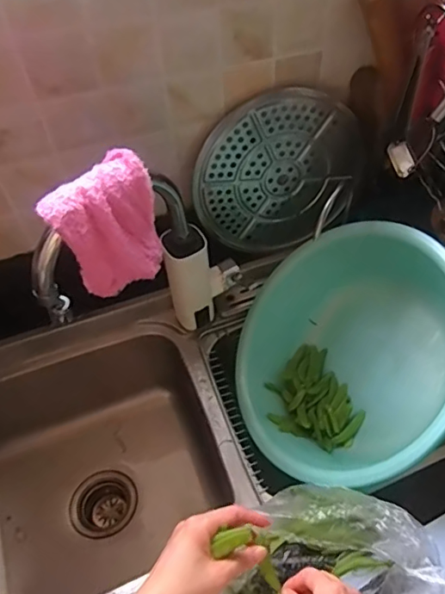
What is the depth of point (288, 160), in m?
0.807
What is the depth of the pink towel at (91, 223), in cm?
54.3
